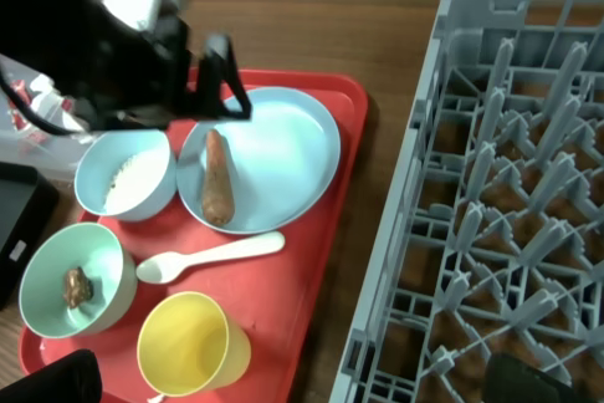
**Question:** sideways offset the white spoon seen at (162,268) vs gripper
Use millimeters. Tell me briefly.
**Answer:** About 136mm left.

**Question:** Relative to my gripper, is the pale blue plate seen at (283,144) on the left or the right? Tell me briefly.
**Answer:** Going by the photo, left.

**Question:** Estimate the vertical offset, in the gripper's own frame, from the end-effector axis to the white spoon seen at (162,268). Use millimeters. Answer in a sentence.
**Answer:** Move 144mm down.

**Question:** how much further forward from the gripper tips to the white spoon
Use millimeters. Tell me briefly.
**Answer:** 287mm forward.

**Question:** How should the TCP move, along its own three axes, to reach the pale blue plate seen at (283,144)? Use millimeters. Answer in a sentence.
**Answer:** Go 11mm left, 38mm down and 378mm forward.

